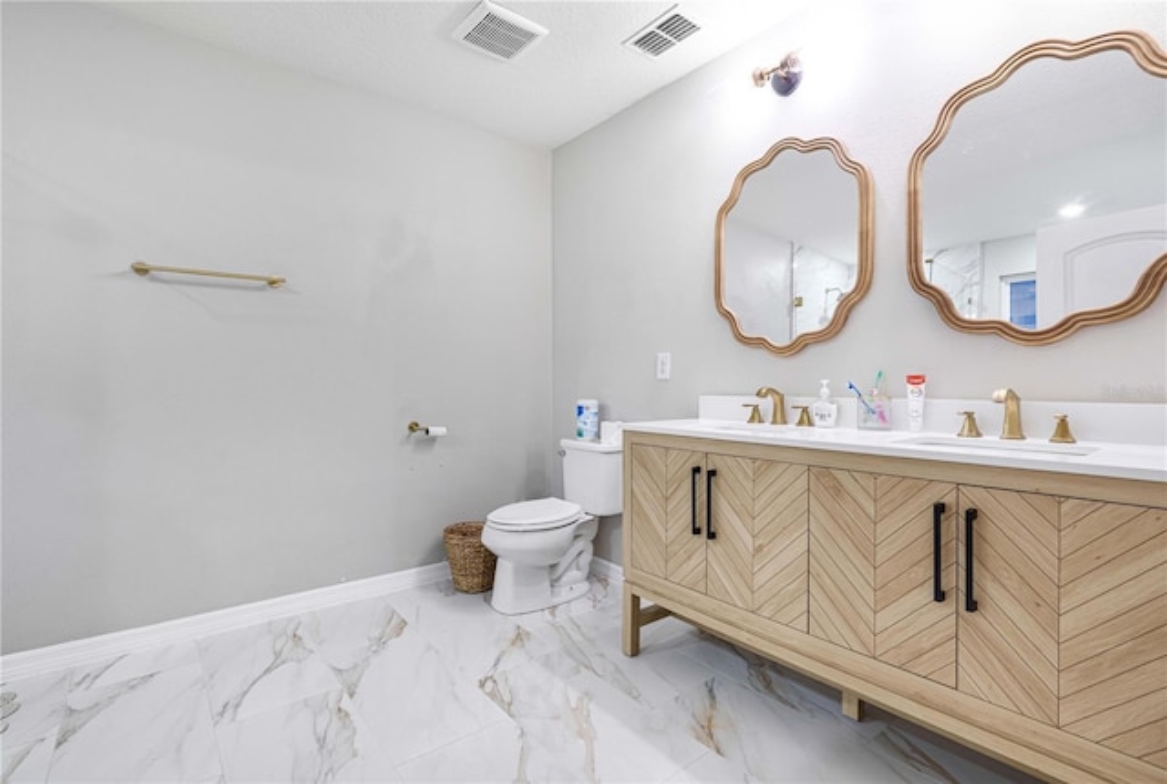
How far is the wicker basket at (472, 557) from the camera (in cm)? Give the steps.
Edge pixels: (462, 521), (480, 593)
True size ≈ 34.6 cm
Size in the image = √((480 - 462)² + (593 - 521)²) = 74 px
Focal length ≈ 560 px
Depth = focal length · true size / size in the image = 560 · 34.6 / 74 = 261.8 cm
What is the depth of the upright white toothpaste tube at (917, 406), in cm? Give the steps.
Edge pixels: (916, 373), (916, 432)
True size ≈ 17.4 cm
Size in the image = 432 - 373 = 59 px
Depth = focal length · true size / size in the image = 560 · 17.4 / 59 = 165.2 cm
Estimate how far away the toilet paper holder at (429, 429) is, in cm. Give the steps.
Edge pixels: (407, 427), (447, 433)
True size ≈ 19.8 cm
Size in the image = √((447 - 407)² + (433 - 427)²) = 40 px
Depth = focal length · true size / size in the image = 560 · 19.8 / 40 = 277.2 cm
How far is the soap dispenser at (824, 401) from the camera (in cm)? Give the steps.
Edge pixels: (824, 379), (824, 427)
True size ≈ 16.4 cm
Size in the image = 427 - 379 = 48 px
Depth = focal length · true size / size in the image = 560 · 16.4 / 48 = 191.3 cm
